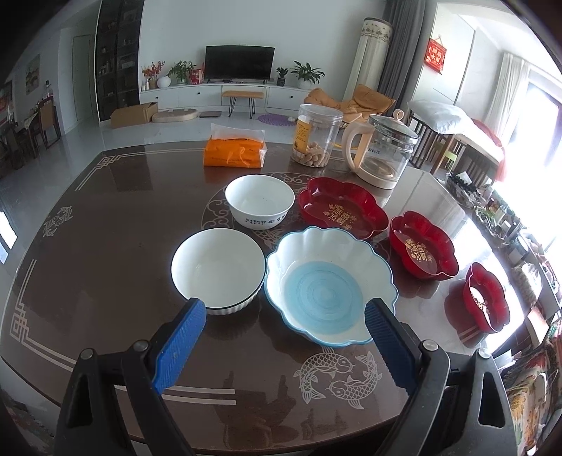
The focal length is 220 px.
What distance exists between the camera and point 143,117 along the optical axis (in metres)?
1.896

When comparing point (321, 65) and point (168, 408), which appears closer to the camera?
point (168, 408)

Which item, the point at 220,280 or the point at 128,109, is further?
the point at 128,109

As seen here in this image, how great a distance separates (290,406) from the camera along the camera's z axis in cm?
19.4

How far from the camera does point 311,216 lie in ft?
1.192

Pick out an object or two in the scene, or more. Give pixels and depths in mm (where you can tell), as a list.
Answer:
- plain white bowl (218, 268): 271 mm
- dark table (105, 253): 277 mm
- glass kettle (382, 150)
- orange tissue pack (235, 150): 471 mm

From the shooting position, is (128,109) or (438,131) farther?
(128,109)

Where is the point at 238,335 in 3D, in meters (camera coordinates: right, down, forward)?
(-0.057, 0.116, 0.245)

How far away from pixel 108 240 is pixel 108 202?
0.124 meters

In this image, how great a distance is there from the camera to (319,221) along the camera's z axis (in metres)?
0.361

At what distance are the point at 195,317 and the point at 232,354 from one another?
16.6cm

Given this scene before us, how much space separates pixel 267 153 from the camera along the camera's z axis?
571mm

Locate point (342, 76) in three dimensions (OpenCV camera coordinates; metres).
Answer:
(0.796, -2.236, 2.235)

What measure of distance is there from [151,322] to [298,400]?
0.675ft

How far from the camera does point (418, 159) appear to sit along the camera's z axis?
1.972 m

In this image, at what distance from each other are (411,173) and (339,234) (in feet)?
1.980

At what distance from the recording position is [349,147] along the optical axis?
504mm

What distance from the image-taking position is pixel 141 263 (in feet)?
0.929
